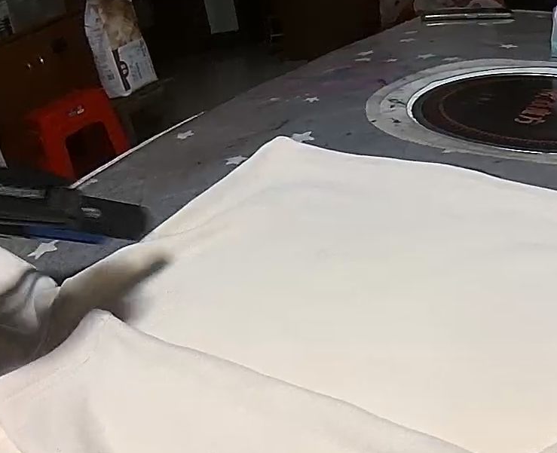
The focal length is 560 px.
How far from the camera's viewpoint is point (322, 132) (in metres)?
0.466

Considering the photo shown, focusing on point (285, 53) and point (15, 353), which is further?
point (285, 53)

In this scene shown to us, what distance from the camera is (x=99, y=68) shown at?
2145 millimetres

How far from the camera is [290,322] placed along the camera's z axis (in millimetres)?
240

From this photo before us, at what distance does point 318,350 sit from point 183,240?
13.4cm

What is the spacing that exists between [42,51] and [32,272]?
6.700 ft

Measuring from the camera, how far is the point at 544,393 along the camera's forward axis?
17.1 centimetres

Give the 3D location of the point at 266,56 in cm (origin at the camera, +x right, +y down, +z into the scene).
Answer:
(-12.1, -134.3, 426.5)

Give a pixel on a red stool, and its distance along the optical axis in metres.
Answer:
(78, 123), 1.946 metres

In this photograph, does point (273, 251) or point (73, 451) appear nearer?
point (73, 451)

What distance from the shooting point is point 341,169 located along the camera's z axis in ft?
1.211

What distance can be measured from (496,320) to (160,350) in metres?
0.139

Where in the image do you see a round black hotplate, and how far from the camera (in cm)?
(537, 113), 44.5 cm

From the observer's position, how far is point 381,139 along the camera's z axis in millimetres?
430

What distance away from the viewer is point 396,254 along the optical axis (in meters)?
0.270

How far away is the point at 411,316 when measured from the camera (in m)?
0.226

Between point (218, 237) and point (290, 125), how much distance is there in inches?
8.22

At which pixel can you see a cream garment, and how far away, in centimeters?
[394, 305], 23.5 centimeters

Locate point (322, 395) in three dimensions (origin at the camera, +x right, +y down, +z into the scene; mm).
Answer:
(15, 58, 186)
